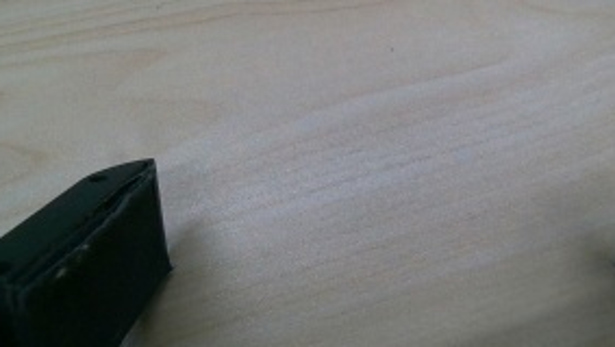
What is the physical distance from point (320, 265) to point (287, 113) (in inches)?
1.78

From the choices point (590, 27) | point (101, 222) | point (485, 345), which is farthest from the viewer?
point (590, 27)

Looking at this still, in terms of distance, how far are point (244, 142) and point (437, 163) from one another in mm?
56

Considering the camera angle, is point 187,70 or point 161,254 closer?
point 161,254

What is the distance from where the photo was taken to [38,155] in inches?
5.56

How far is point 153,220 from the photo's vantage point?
9.3 centimetres

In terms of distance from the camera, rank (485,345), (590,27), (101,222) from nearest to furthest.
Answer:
(101,222) → (485,345) → (590,27)

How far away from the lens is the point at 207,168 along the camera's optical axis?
0.14 meters

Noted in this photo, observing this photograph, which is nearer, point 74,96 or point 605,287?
point 605,287

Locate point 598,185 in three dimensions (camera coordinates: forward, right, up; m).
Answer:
(0.127, 0.083, -0.003)

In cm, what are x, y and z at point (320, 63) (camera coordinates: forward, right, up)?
(14.5, 0.4, 3.4)

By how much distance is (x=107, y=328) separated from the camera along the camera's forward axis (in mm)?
83

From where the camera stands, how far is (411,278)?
0.405ft

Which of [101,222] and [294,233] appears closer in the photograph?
[101,222]

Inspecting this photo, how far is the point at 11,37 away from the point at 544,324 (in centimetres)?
17.8

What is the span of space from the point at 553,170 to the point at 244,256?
9.0cm

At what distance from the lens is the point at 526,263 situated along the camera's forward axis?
12.2 centimetres

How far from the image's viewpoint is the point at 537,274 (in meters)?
0.12

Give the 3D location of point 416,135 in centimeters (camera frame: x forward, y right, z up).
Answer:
(13.5, 3.2, 1.1)

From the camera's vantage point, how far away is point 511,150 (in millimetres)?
132

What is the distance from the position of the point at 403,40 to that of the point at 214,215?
0.257 ft

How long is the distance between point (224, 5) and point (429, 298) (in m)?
0.11

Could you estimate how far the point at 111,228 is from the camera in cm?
8.1
